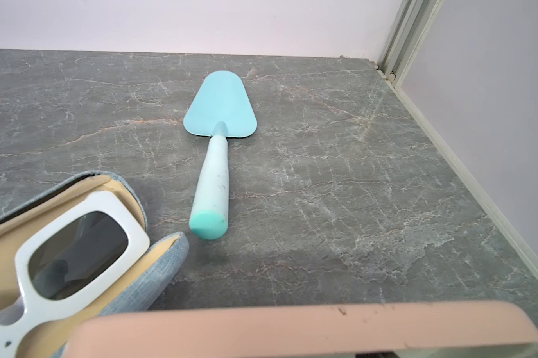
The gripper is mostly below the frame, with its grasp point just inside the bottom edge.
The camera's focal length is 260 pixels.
- How far to the side of the end effector does the blue trowel lie? Round it.
- It's 2cm to the left.
- What is the distance between the camera and the blue trowel? Round it.
- I'd estimate 27cm.
